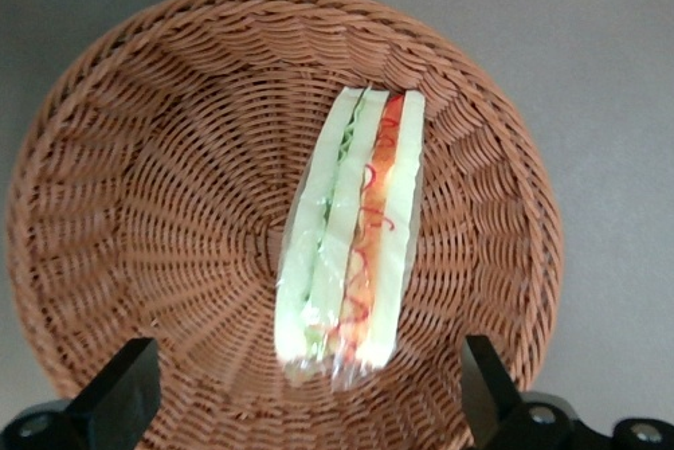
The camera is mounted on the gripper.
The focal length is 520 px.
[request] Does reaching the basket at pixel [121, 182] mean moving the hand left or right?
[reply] left
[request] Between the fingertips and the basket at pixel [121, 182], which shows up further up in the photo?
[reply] the basket at pixel [121, 182]
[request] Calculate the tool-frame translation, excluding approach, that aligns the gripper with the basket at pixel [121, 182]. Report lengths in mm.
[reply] left 141mm, then up 23mm
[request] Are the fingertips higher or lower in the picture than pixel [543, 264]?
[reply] lower
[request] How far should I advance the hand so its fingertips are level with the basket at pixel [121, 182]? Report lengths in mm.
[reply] 152mm
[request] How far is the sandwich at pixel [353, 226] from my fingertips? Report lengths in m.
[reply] 0.071m
